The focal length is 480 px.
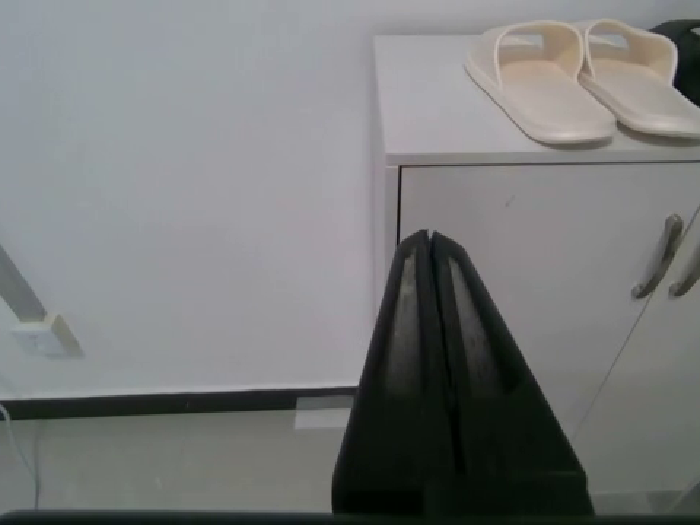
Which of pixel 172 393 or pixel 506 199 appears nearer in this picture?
pixel 506 199

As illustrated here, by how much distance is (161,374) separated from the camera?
0.77 meters

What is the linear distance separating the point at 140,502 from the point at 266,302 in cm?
37.5

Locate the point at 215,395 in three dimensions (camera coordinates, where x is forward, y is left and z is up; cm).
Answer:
(79.6, 22.0, -21.9)

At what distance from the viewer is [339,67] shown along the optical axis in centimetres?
47.3

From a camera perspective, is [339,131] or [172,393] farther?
[172,393]

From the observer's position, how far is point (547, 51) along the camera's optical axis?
1.107ft

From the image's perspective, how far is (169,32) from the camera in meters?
0.46

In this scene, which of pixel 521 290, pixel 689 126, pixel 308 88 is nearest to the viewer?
pixel 689 126

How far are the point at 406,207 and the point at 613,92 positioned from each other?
15.8 cm

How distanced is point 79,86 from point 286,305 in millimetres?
347

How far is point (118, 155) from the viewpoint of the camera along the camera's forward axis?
530 millimetres

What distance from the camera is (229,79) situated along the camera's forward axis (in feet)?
1.58

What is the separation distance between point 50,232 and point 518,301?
21.37 inches

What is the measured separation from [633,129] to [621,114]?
0.041 ft

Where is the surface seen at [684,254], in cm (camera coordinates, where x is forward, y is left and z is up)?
(33.0, -24.8, 0.6)

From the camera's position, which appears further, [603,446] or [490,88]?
[603,446]

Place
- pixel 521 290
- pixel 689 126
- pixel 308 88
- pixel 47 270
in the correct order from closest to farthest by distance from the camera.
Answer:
pixel 689 126, pixel 521 290, pixel 308 88, pixel 47 270

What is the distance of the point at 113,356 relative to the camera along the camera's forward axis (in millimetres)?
740

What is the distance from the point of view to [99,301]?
0.67 metres

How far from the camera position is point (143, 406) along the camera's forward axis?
80.7cm

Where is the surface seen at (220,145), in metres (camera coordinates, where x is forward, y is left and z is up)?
(0.524, 0.137, 0.126)

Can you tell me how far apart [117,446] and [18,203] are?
0.43 meters
